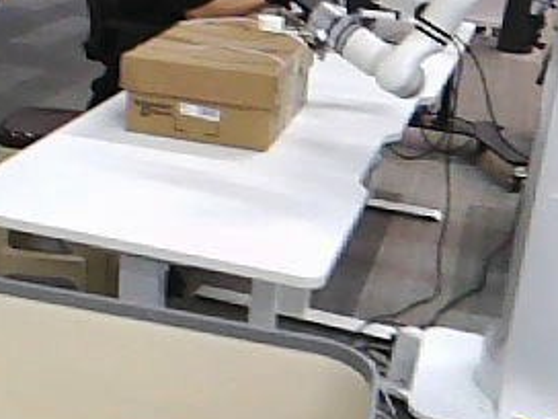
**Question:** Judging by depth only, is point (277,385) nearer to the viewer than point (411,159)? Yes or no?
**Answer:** Yes.

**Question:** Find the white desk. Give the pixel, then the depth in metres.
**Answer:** (187,194), 1.61 meters

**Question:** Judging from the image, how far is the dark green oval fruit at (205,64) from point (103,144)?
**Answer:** I can't spot any dark green oval fruit.

